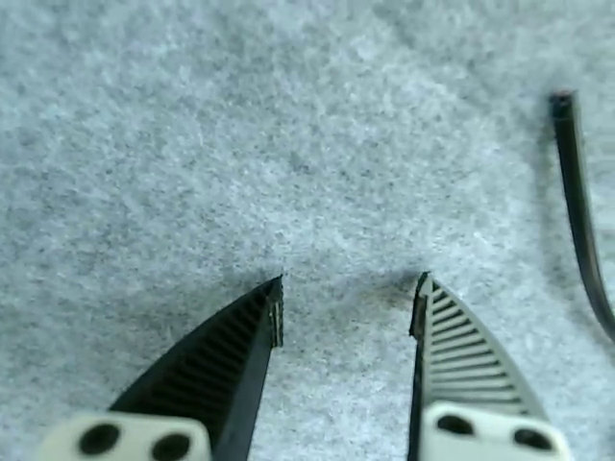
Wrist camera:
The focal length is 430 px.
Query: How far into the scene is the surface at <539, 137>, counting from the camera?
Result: Roughly 10.2 centimetres from the viewpoint.
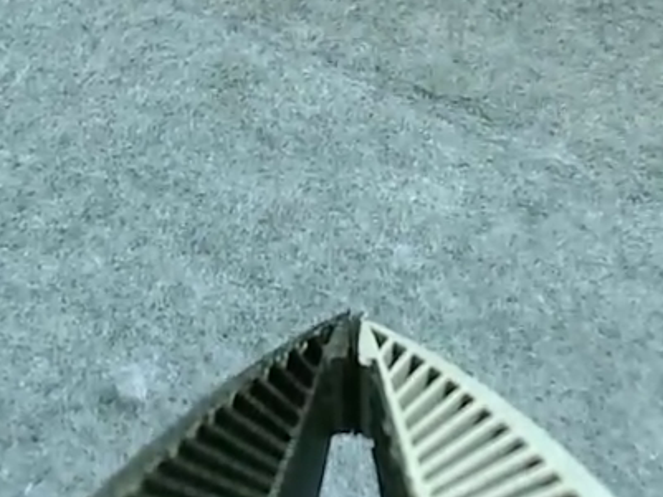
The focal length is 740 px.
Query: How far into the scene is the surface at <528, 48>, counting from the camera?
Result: Roughly 23.3 centimetres from the viewpoint.
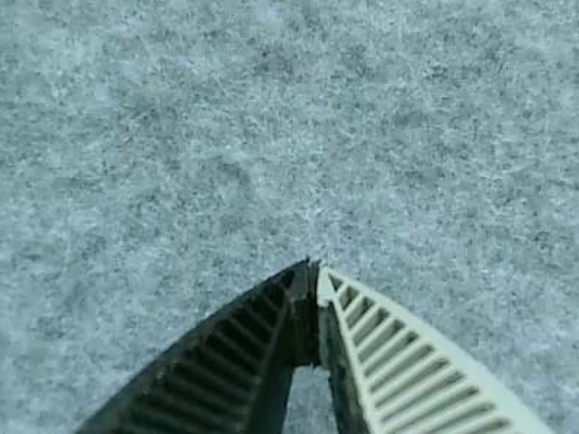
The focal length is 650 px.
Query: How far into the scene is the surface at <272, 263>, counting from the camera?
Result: Roughly 13.6 centimetres from the viewpoint.
